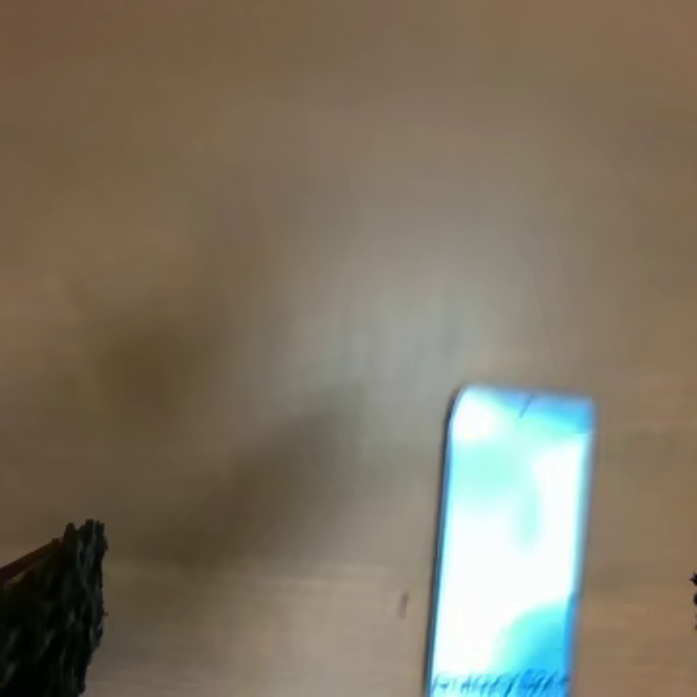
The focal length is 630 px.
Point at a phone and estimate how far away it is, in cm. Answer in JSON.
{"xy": [519, 434], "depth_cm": 32.4}
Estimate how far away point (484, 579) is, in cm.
31.8
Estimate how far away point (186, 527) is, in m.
0.300
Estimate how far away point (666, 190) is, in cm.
35.7
